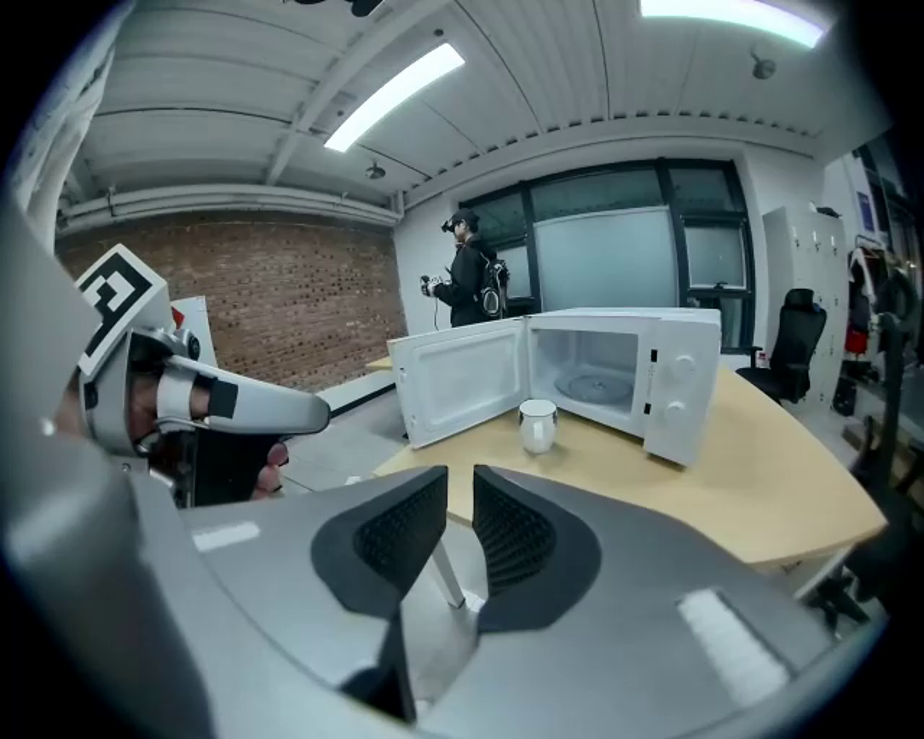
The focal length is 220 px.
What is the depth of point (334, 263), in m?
2.414
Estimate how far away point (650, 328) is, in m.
0.309
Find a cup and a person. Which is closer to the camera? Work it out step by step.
Cup: at (537, 425), depth ~ 38.2 cm
Person: at (471, 267), depth ~ 136.1 cm
Compare the depths: 38.2 < 136.1
Closer: cup
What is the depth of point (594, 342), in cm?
68.1
